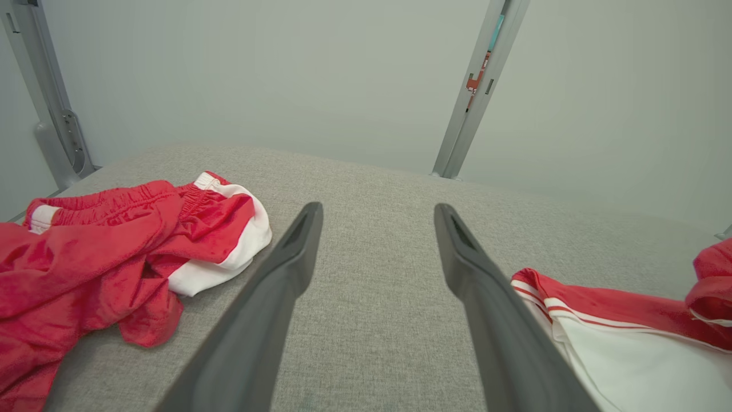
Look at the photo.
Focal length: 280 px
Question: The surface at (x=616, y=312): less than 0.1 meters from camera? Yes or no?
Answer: No.

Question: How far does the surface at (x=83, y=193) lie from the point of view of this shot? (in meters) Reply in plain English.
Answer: From where the picture was taken, the surface at (x=83, y=193) is about 0.286 meters away.

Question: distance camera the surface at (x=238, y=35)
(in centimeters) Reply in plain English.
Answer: The surface at (x=238, y=35) sits 59.7 centimeters from the camera.

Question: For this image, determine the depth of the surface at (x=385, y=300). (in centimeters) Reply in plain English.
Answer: From where the picture was taken, the surface at (x=385, y=300) is about 22.2 centimeters away.

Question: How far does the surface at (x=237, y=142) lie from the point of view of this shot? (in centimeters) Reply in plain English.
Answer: Seen from the camera, the surface at (x=237, y=142) lies at a depth of 72.5 centimeters.

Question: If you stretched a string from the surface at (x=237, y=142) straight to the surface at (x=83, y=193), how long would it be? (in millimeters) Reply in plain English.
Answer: The surface at (x=237, y=142) and the surface at (x=83, y=193) sit about 461 millimeters from each other.

